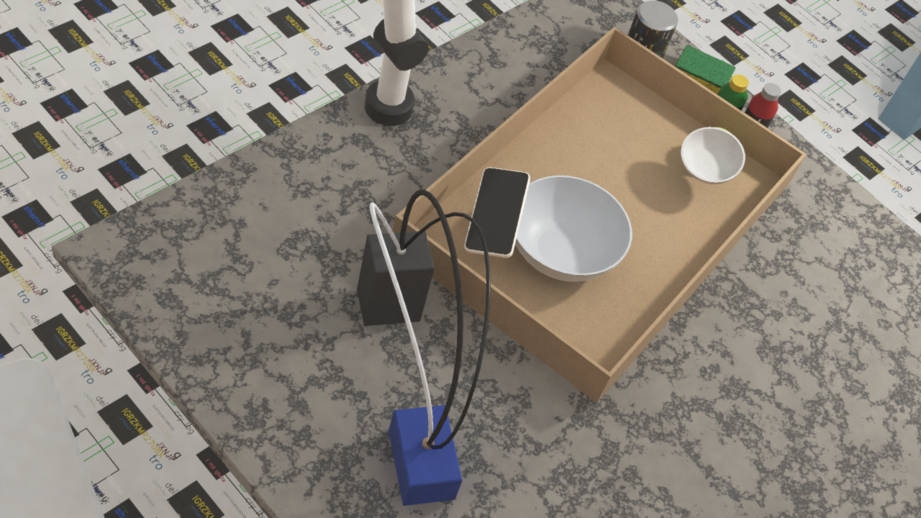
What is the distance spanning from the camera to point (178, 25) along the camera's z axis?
338.0 cm

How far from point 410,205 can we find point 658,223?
1.804 ft

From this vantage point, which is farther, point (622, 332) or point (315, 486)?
point (622, 332)

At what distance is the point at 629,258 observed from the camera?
81.09 inches

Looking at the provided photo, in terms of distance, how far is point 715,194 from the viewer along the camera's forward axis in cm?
217.3

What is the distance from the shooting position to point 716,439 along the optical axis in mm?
1893

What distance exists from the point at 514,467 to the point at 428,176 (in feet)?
1.727

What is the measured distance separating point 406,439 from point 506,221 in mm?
402

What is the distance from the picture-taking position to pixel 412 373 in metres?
1.869

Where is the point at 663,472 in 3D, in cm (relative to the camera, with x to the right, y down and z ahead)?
(28.9, 30.4, 184.5)

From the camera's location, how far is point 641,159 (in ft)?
7.187

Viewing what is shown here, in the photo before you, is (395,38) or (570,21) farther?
(570,21)

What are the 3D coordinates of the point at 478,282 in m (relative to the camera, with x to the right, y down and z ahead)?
(0.027, 0.034, 1.902)

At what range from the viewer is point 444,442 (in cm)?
162.8

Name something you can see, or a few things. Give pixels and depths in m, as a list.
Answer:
- phone (498, 211): 1.973 m
- bowl (712, 155): 2.147 m

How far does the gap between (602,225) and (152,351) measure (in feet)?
2.378

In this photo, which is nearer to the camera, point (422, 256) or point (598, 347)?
point (422, 256)

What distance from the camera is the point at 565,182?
2.053m
